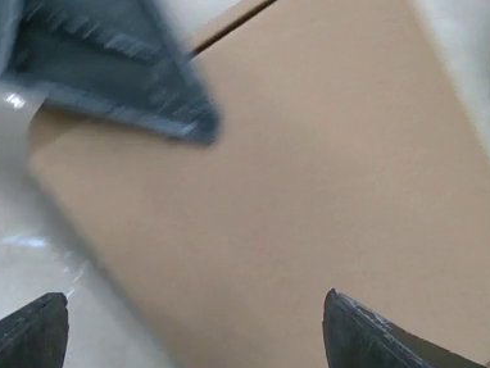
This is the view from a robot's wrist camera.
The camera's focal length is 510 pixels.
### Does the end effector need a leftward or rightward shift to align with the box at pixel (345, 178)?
right

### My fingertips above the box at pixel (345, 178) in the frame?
no

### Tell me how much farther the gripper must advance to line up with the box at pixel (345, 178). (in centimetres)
roughly 7.1 centimetres

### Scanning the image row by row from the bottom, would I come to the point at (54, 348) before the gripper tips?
yes

